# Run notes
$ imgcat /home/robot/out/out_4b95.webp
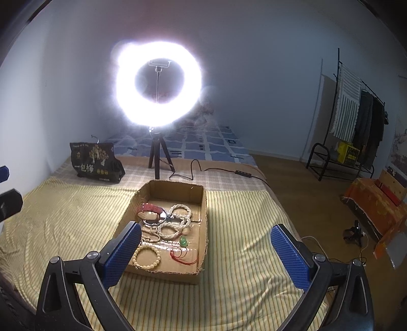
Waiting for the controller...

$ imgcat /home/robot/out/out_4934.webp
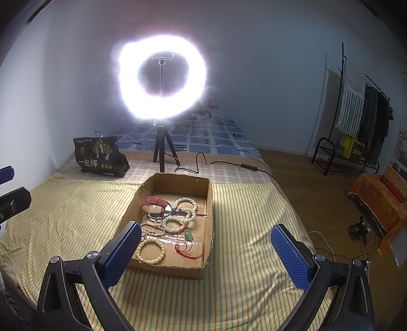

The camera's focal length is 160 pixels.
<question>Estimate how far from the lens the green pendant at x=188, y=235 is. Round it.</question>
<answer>About 32 cm.</answer>
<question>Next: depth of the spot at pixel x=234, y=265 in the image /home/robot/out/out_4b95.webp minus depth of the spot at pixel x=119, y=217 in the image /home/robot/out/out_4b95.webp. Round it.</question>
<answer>About -8 cm.</answer>
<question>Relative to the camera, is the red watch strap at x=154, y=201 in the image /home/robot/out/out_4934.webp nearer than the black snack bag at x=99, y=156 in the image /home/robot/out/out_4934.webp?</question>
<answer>Yes.</answer>
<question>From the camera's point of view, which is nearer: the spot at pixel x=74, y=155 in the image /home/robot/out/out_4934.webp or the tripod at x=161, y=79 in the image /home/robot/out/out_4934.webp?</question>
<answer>The tripod at x=161, y=79 in the image /home/robot/out/out_4934.webp.</answer>
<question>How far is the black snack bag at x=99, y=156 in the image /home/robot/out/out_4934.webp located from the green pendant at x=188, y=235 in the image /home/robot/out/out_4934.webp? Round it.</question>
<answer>About 43 cm.</answer>
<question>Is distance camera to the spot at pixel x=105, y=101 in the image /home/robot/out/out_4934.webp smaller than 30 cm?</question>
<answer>No.</answer>
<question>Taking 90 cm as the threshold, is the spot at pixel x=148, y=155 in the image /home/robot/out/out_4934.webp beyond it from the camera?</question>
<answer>No.</answer>
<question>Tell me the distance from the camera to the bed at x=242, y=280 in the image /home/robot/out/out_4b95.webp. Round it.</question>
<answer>About 26 cm.</answer>
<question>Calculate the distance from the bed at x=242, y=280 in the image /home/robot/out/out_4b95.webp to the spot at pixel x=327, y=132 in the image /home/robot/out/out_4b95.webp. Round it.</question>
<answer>About 189 cm.</answer>
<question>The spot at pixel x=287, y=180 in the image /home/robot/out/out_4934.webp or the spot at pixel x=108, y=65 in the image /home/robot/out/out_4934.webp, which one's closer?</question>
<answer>The spot at pixel x=108, y=65 in the image /home/robot/out/out_4934.webp.</answer>
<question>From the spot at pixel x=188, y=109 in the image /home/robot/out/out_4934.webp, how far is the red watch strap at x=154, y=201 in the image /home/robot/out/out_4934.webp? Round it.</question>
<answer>About 103 cm.</answer>
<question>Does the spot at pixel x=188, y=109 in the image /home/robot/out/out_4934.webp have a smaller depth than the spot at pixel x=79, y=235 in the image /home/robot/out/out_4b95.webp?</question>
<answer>No.</answer>
